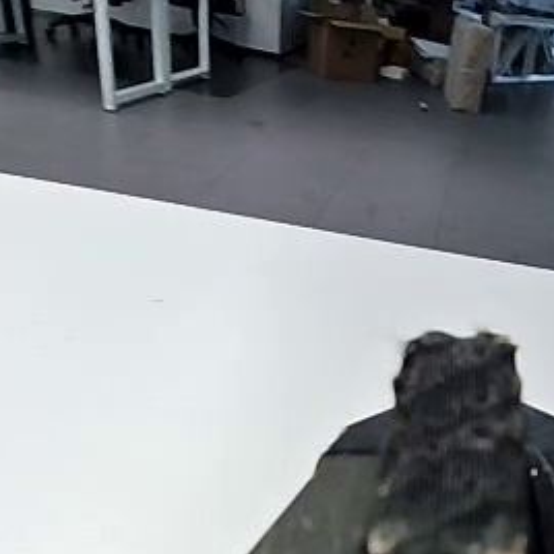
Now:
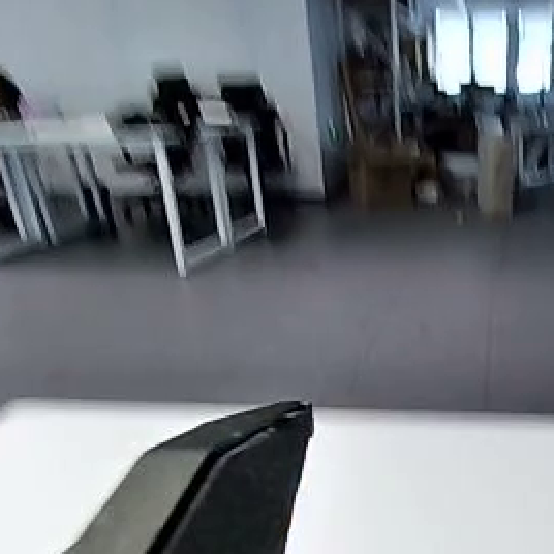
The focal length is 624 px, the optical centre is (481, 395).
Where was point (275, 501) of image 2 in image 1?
on the gripper
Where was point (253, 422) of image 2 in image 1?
on the gripper
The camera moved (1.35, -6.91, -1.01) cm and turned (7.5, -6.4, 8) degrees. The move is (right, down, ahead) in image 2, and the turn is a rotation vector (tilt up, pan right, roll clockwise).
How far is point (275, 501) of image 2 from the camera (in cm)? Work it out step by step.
Match in image 1: it moves with the camera, so can't triangulate
Estimated depth ≈ 8.4 cm
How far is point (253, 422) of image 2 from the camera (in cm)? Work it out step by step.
Match in image 1: it moves with the camera, so can't triangulate
Estimated depth ≈ 8.2 cm
